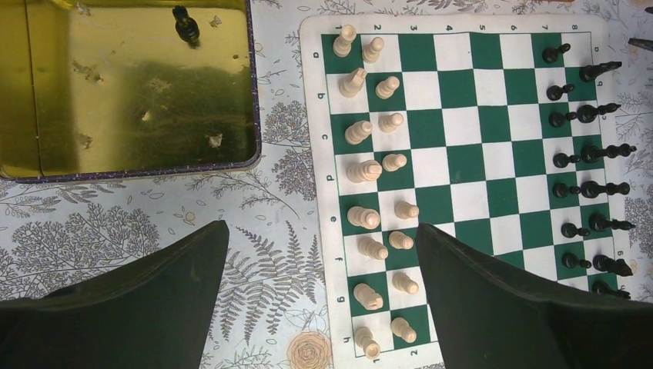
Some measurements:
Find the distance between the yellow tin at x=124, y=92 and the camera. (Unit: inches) Roughly 10.5 in.
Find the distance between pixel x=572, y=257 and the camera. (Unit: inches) Roughly 13.2 in.
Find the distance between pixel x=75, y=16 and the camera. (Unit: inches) Roughly 10.3 in.
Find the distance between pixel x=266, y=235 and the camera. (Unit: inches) Roughly 11.4 in.
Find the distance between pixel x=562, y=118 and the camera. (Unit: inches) Roughly 13.3 in.
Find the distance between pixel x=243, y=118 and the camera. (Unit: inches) Roughly 11.2 in.
